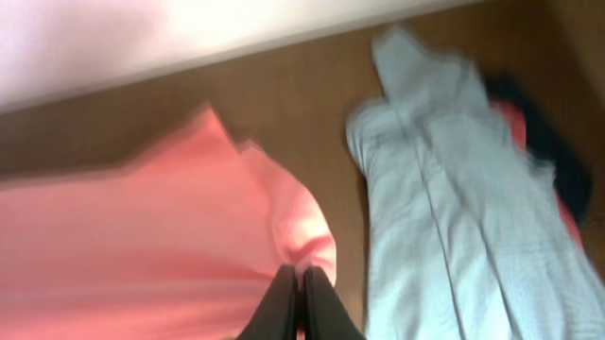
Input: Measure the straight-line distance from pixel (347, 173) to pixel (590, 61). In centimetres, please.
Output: Approx. 42.7 cm
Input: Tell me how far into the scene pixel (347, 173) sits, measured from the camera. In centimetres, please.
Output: Approx. 46.5 cm
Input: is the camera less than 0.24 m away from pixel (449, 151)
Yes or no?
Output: No
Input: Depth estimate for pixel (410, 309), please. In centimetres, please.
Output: Approx. 39.0 cm
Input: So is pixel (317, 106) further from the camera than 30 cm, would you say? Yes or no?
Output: Yes
